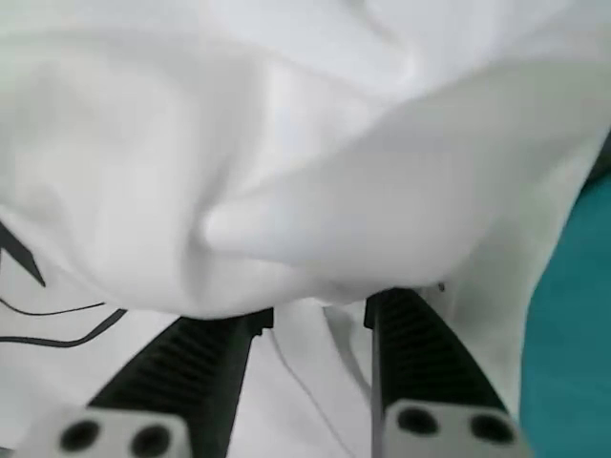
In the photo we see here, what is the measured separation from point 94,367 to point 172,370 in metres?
0.094

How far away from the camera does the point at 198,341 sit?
0.100m

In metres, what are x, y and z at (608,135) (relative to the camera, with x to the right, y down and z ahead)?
(0.070, -0.020, 0.099)

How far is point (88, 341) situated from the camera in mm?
156

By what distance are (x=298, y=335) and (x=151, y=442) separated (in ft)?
0.224

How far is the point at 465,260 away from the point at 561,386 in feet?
0.164

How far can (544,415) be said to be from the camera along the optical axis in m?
0.133

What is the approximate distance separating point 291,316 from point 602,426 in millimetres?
100

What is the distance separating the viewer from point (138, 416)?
0.076 metres

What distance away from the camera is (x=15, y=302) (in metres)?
0.147

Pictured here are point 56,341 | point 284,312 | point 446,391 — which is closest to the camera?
point 446,391

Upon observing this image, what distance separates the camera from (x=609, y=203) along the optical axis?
9.9 cm

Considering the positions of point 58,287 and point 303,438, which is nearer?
point 58,287

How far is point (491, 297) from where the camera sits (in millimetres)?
117

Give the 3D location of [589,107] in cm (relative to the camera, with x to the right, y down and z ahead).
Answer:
(6.4, -2.5, 9.5)

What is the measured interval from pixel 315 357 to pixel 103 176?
8.4 centimetres

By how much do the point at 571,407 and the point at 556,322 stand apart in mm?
33

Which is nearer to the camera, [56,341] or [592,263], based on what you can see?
[592,263]

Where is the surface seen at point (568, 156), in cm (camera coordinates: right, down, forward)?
(6.2, -1.5, 10.0)

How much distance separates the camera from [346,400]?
0.496 feet

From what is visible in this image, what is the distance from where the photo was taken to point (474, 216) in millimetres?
109

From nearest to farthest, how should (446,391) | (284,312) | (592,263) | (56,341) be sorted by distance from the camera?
(446,391), (592,263), (284,312), (56,341)

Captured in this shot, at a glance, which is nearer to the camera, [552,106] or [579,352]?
[552,106]
